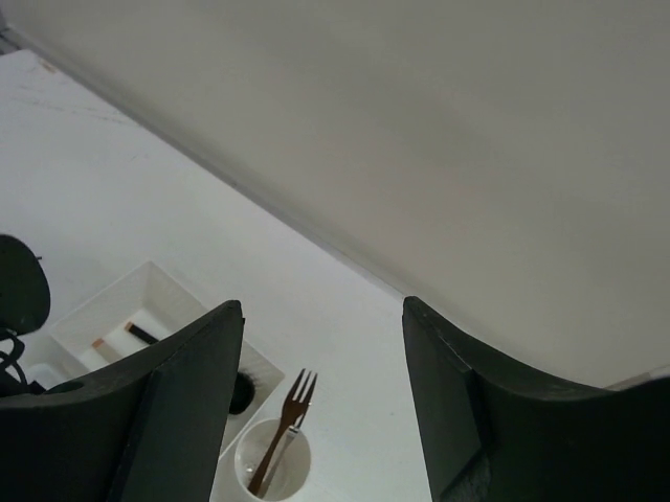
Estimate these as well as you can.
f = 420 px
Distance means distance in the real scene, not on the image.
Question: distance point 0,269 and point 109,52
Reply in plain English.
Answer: My estimate is 60.1 centimeters.

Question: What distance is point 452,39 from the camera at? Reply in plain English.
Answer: Close to 41.7 centimeters.

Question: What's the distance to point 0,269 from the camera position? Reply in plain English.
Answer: Somewhere near 20.2 centimeters.

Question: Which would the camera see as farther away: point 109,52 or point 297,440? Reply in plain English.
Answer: Point 109,52 is farther.

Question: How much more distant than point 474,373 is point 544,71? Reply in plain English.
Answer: Point 544,71 is farther by 31.9 centimeters.

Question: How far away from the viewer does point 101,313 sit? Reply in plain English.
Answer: Depth: 43.6 centimeters.

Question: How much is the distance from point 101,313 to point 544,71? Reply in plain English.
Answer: About 51.3 centimeters.

